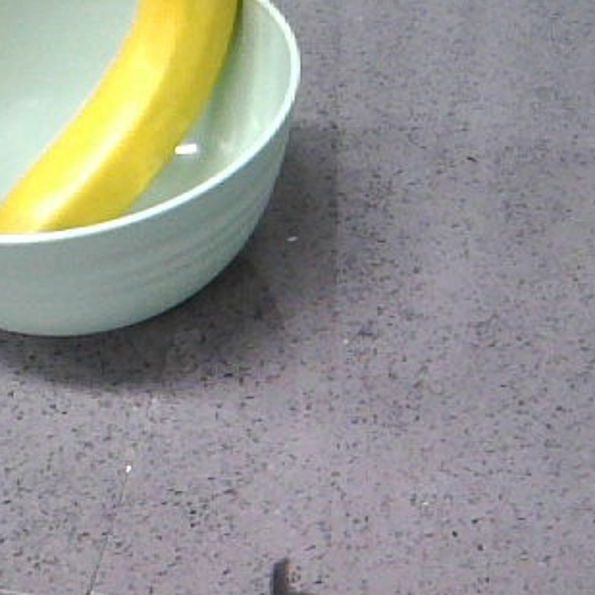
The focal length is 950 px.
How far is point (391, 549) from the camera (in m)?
0.345
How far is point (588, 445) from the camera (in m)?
0.369
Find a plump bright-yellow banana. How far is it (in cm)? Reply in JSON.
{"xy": [149, 97], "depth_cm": 40.0}
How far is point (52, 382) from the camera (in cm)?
40.1
